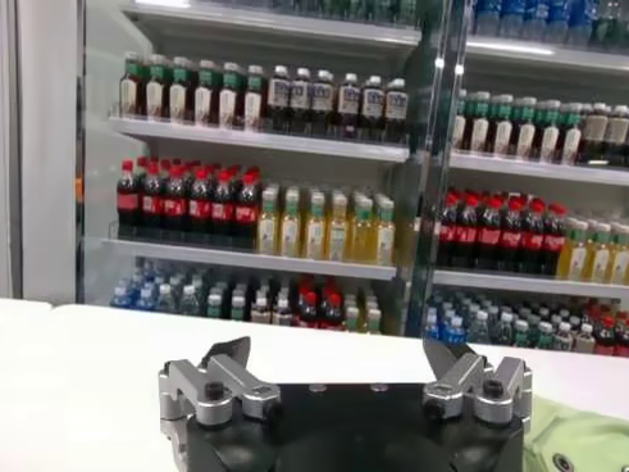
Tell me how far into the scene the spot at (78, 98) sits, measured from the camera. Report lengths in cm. Close to 112.3 centimetres.
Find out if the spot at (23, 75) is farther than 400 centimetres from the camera No
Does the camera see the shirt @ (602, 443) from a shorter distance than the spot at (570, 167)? Yes
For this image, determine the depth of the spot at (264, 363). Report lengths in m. Estimated at 0.471 metres.
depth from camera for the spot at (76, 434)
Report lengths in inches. Looks like 13.1 inches.
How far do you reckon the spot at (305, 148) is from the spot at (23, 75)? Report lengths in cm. 138.3 centimetres or so.
